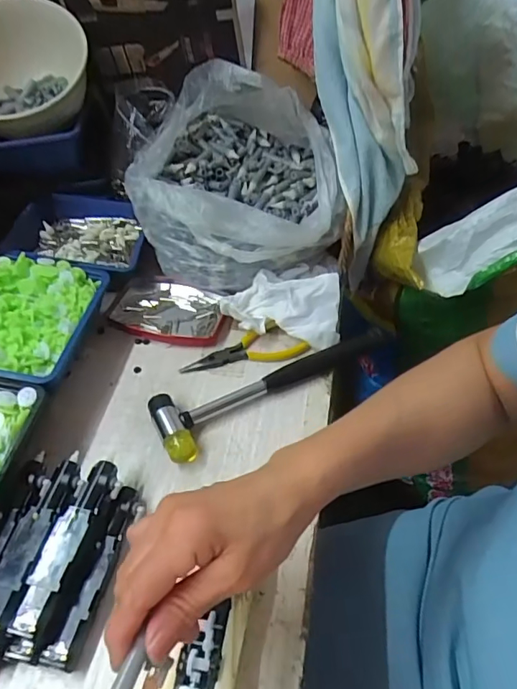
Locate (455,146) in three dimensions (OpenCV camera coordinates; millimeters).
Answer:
(319, -320, 789)

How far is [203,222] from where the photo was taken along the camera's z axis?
47.0 cm

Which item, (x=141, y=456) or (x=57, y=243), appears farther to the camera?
(x=57, y=243)

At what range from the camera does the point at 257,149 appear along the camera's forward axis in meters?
0.576

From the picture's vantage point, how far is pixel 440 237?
49.3 centimetres

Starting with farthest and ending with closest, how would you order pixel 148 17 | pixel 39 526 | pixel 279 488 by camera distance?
pixel 148 17, pixel 39 526, pixel 279 488

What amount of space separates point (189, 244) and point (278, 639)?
35.5 centimetres

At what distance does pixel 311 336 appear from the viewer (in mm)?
474

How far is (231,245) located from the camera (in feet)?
1.578

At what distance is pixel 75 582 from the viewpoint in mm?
327

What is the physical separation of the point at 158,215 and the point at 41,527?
31.0 cm

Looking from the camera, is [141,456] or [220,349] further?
[220,349]

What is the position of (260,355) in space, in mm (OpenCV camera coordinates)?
(2, 11, 479)

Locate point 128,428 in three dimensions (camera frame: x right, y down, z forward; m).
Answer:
(-0.115, 0.074, 0.432)

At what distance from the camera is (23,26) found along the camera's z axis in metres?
0.582

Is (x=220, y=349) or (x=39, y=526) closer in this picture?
(x=39, y=526)

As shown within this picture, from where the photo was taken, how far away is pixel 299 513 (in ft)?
0.832

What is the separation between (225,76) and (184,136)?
0.084 metres

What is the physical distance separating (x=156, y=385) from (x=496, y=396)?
290 millimetres

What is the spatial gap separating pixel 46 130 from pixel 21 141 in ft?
0.095

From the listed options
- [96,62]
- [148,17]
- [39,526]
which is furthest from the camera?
[96,62]

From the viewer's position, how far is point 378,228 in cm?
52.2

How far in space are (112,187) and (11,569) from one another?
443 millimetres
